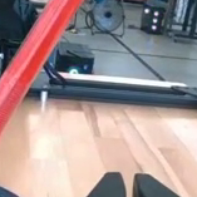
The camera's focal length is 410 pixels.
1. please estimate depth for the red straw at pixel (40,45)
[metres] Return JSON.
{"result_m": 0.095}
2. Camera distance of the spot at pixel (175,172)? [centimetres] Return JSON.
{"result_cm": 54.3}
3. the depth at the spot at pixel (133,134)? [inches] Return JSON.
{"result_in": 25.4}
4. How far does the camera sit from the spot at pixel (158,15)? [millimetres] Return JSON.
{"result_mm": 4804}
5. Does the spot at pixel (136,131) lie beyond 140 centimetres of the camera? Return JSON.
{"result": false}
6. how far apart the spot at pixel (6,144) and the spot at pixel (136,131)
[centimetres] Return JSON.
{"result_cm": 21.8}
